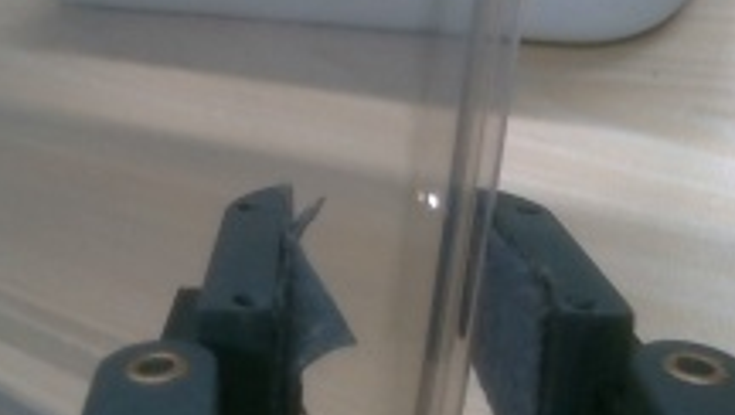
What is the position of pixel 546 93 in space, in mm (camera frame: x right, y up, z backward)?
(54, 35, -232)

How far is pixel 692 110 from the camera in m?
0.214

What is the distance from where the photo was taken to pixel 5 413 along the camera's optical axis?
0.683 ft

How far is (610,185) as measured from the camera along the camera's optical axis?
206 millimetres

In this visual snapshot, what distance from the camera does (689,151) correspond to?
0.677 feet

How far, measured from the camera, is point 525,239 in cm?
9.2

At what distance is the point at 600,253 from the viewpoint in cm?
19.4

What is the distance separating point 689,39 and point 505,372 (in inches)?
6.97

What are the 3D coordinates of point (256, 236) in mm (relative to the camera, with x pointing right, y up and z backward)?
(-14, -4, -91)

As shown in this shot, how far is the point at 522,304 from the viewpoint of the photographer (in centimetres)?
8.5

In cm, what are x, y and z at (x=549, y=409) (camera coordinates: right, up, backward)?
(1.9, -2.1, -7.9)

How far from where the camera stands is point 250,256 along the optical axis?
0.283ft

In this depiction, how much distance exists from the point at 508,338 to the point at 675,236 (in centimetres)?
12.1

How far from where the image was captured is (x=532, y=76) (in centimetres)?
23.8
